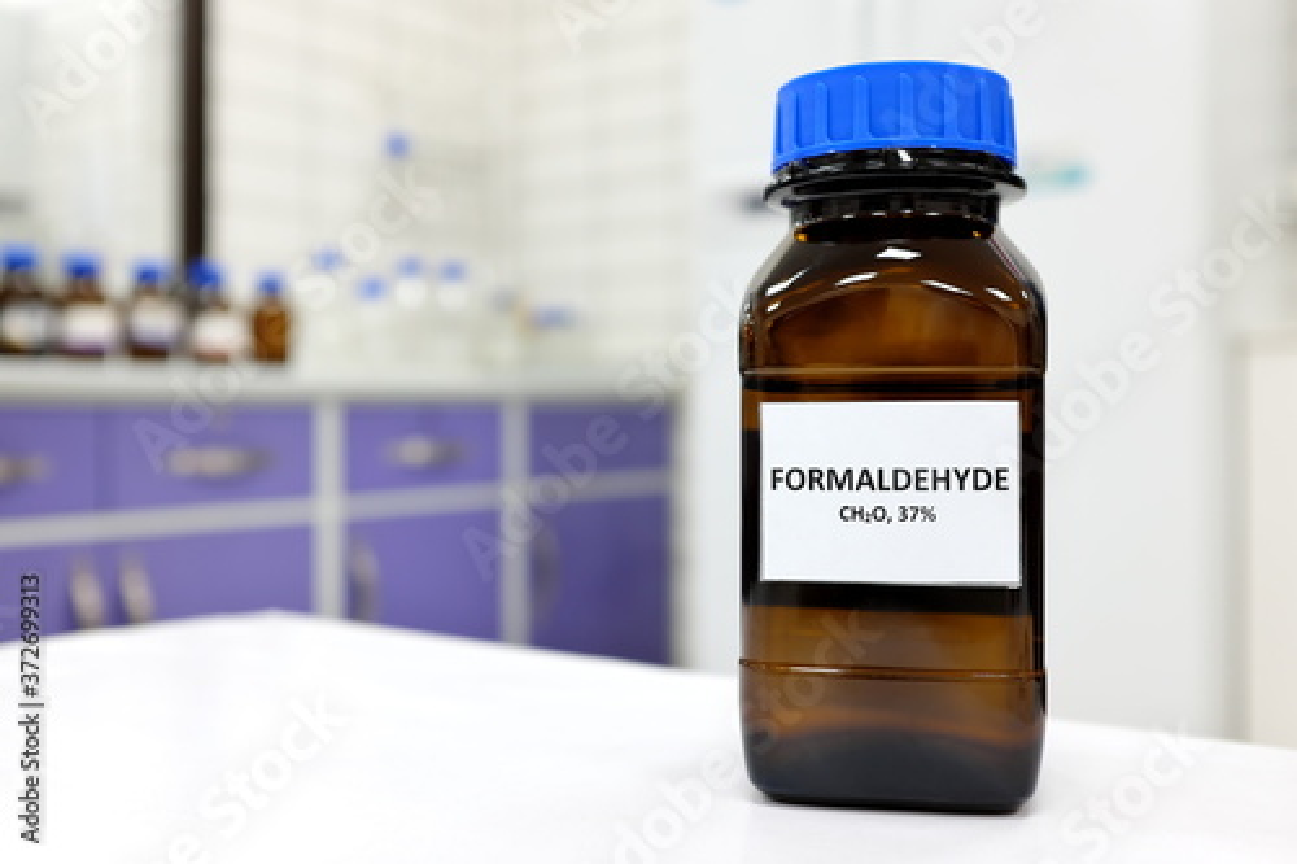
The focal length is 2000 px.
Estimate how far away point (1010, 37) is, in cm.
168.6
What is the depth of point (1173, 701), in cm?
160.5
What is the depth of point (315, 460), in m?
1.871
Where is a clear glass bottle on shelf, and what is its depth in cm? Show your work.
Location: (322, 312)
Edge pixels: (322, 247), (322, 369)
Apparent size = 369 - 247 = 122 px
Actual size ~ 14.6 cm
Distance = focal length * actual size / apparent size = 2000 * 14.6 / 122 = 239.3 cm
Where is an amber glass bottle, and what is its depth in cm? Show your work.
Location: (896, 452)
Edge pixels: (896, 63), (896, 805)
Apparent size = 805 - 63 = 742 px
Actual size ~ 18.3 cm
Distance = focal length * actual size / apparent size = 2000 * 18.3 / 742 = 49.3 cm
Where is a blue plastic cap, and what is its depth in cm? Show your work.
Location: (896, 110)
Edge pixels: (776, 115), (1012, 107)
Apparent size = sqrt((1012 - 776)**2 + (115 - 107)**2) = 236 px
Actual size ~ 5.9 cm
Distance = focal length * actual size / apparent size = 2000 * 5.9 / 236 = 50.0 cm
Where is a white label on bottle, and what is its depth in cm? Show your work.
Location: (891, 491)
Edge pixels: (761, 489), (1020, 496)
Apparent size = sqrt((1020 - 761)**2 + (496 - 489)**2) = 259 px
Actual size ~ 6.4 cm
Distance = focal length * actual size / apparent size = 2000 * 6.4 / 259 = 49.4 cm
